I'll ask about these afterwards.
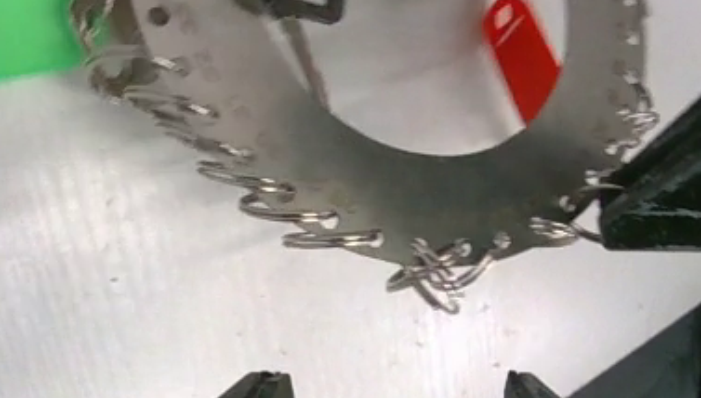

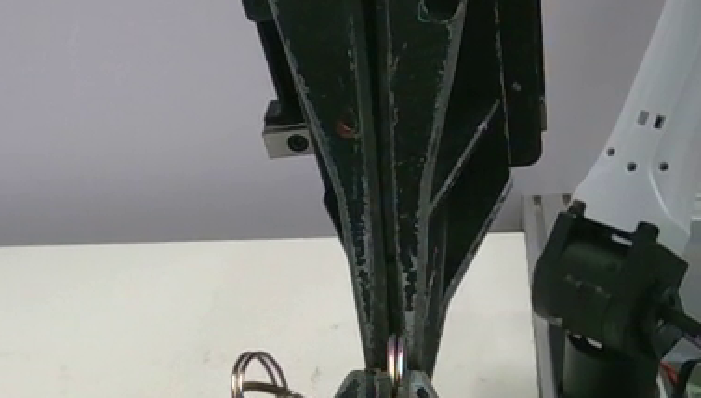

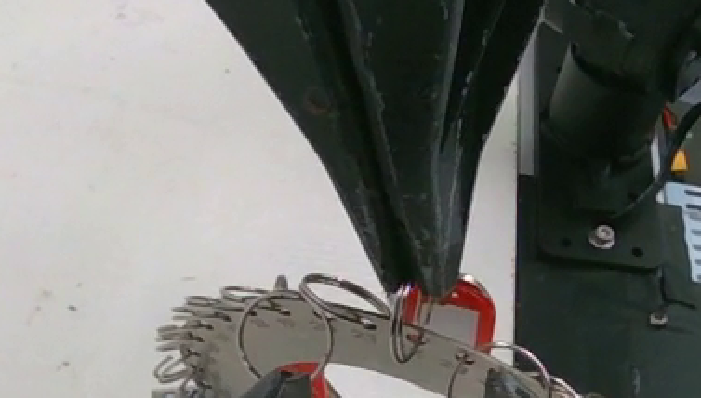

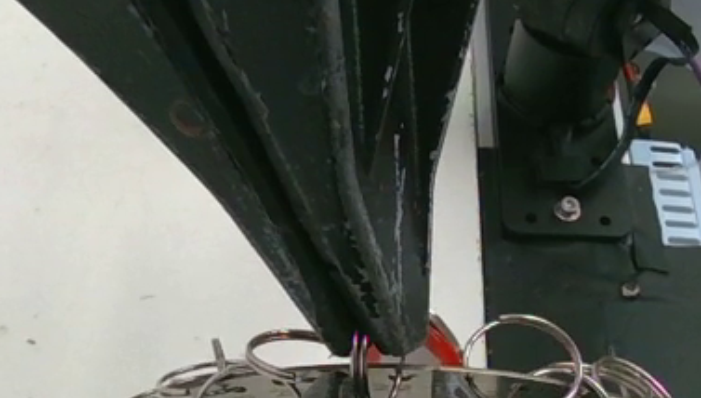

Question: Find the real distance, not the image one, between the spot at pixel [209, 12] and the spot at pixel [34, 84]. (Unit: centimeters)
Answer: 42.6 cm

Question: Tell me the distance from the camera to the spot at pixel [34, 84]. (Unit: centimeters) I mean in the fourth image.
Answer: 48.3 cm

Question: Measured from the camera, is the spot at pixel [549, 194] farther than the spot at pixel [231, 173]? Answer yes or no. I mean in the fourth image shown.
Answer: yes

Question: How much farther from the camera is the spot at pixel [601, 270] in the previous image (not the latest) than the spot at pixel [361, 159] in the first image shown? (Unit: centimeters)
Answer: 24.4 cm

